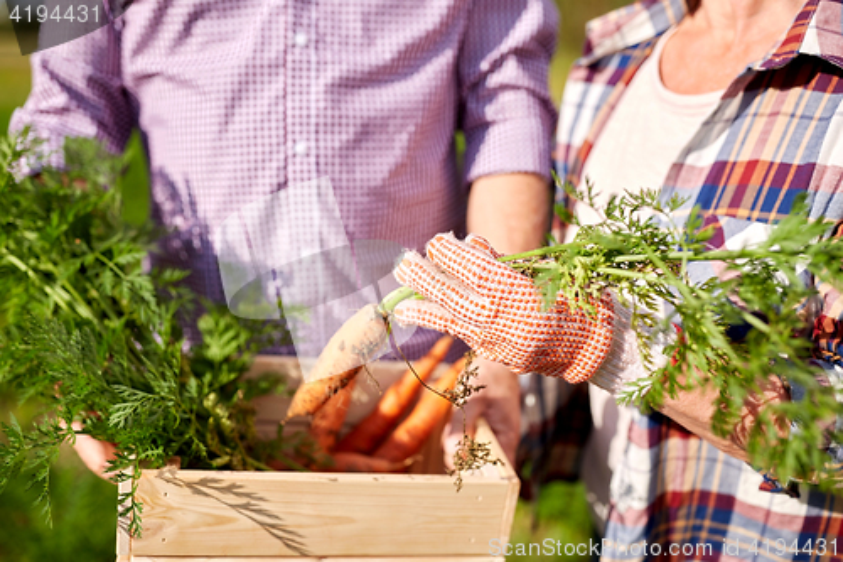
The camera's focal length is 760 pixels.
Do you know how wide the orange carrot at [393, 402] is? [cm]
2.7
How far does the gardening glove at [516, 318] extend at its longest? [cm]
19.1
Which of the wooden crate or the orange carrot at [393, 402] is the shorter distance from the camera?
wooden crate
